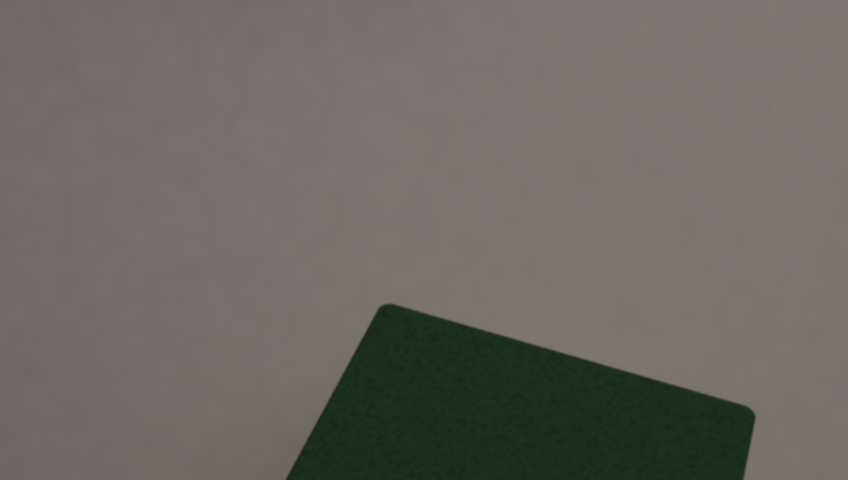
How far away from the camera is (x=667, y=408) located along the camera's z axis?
255 millimetres

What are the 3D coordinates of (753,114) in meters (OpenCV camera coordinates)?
(0.117, -0.045, 0.394)

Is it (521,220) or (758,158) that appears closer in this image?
(521,220)

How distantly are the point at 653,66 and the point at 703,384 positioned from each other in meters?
0.150

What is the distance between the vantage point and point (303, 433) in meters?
0.294

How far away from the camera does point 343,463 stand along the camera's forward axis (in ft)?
0.798

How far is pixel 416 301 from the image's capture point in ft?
1.077

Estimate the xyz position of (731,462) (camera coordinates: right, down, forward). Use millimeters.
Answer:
(68, 49, 245)

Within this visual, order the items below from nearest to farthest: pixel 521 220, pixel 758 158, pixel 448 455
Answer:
pixel 448 455, pixel 521 220, pixel 758 158

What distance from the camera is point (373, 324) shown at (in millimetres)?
272

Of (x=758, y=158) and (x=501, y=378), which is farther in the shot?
(x=758, y=158)

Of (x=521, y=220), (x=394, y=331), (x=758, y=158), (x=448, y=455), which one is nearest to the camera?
(x=448, y=455)

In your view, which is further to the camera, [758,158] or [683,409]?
[758,158]

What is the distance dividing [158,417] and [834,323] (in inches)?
7.66

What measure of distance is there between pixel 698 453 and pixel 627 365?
0.220 feet

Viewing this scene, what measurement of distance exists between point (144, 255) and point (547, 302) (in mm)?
124

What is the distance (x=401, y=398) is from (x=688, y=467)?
0.066 m

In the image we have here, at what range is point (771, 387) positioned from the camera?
12.09 inches

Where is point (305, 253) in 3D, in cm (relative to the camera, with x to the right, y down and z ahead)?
(-3.7, 0.4, 34.2)

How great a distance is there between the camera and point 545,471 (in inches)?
9.54

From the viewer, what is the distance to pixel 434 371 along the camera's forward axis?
262mm

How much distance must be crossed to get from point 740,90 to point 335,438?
0.229 meters

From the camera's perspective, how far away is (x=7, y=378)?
1.004ft
